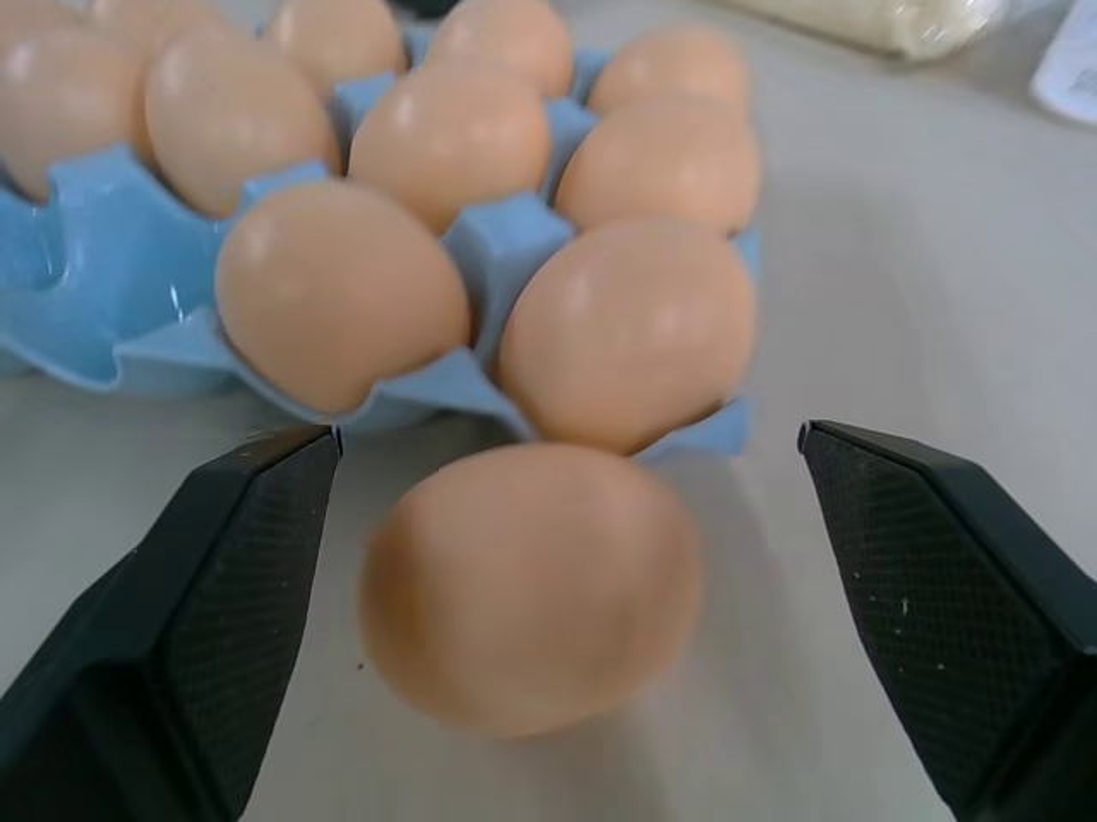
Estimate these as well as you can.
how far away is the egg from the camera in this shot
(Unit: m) 0.082
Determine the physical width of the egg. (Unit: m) 0.044
